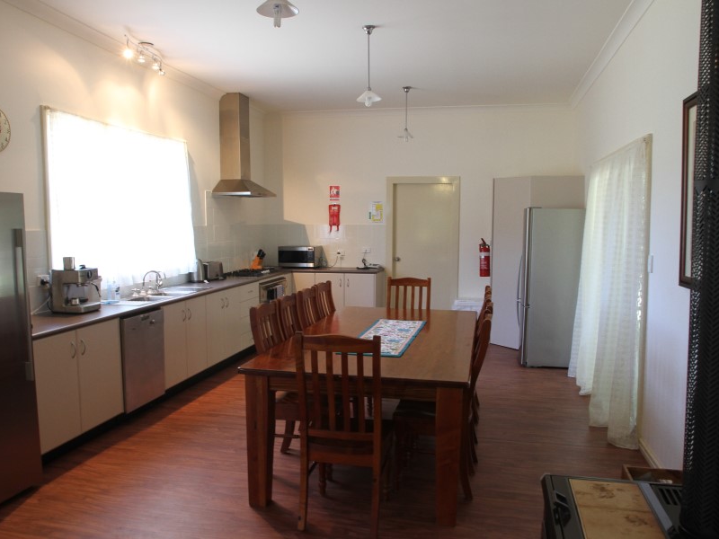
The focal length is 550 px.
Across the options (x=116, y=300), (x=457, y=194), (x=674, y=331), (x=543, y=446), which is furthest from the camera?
(x=457, y=194)

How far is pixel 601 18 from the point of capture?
156 inches

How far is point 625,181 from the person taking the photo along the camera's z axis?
3891 millimetres

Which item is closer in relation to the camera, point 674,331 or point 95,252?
point 674,331

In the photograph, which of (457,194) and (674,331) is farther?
(457,194)

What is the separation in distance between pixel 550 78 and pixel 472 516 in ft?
14.8

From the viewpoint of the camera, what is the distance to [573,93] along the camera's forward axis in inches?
250

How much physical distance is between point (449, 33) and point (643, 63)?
1392 millimetres

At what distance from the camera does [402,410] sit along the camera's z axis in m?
3.00

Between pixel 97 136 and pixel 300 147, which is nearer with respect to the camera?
pixel 97 136

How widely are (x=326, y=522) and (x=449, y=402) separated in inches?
34.3

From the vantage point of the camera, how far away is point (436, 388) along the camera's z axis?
2.61 meters

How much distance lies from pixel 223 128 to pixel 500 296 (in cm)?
368

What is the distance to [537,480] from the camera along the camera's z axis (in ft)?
10.5

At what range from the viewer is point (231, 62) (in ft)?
16.3

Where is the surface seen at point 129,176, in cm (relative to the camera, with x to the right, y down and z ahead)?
(-198, -80, 469)

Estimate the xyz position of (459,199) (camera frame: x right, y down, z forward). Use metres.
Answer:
(1.27, -0.89, 7.07)

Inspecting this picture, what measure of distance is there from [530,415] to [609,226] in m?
1.55

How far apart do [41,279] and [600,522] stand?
11.8 feet

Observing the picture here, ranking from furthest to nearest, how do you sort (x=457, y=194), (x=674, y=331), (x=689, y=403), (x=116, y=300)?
(x=457, y=194), (x=116, y=300), (x=674, y=331), (x=689, y=403)

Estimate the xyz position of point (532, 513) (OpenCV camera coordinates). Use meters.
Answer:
(0.87, 1.24, 2.83)

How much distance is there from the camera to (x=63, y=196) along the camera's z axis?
12.8 feet

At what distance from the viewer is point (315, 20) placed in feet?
12.9
